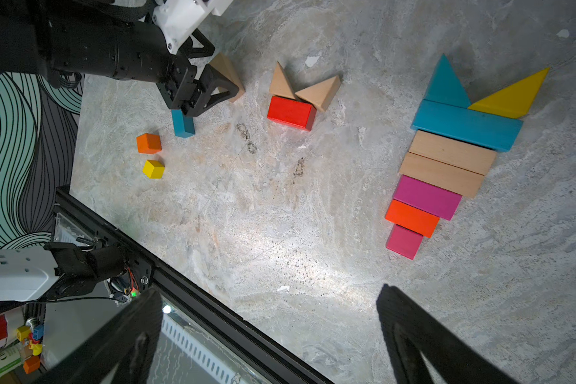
Operator: If a printed copy of the photo were rotated by 180 degrees once, where would the orange cube at (406,216) be, left or right?
Robot: Left.
Operator: From the camera's view, which side of the orange cube at (406,216) should you push, left or right, to slide it toward the yellow cube at (154,168)?
Robot: Right.
Operator: If you crop this photo a little at a time from the bottom edge, which of the pink cube at (404,240) or the yellow cube at (154,168) gets cut off first?
Robot: The pink cube.
Operator: As a shutter curtain closes across the frame starting from the right, which is hidden last, the yellow cube at (154,168) or the pink cube at (404,240)?
Robot: The yellow cube.
Operator: If the rule is 'grab the orange cube at (406,216) unless it is farther from the camera than the yellow cube at (154,168)', should the orange cube at (406,216) be grabbed?
Robot: Yes.
Operator: If a depth image from this camera shows near things brighter, would the pink cube at (404,240) appear brighter than the yellow cube at (154,168)?
Robot: Yes.
